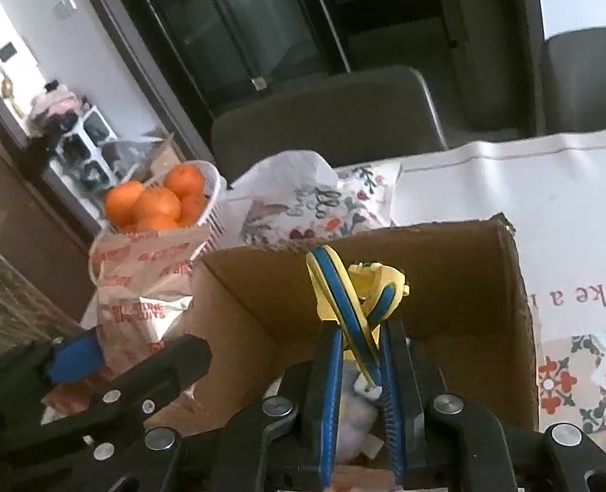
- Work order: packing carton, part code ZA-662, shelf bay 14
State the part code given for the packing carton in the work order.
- The packing carton's part code is ZA-662.
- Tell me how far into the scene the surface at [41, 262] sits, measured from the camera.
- About 1.651m
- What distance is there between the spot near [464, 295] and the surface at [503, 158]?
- About 0.273m
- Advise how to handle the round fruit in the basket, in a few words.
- Grip gently to avoid bruising.
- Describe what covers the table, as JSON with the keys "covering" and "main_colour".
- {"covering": "tablecloth", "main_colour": "white"}
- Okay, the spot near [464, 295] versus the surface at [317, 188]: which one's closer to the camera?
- The spot near [464, 295]
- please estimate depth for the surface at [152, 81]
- About 1.467m
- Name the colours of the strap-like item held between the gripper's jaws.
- Yellow and blue
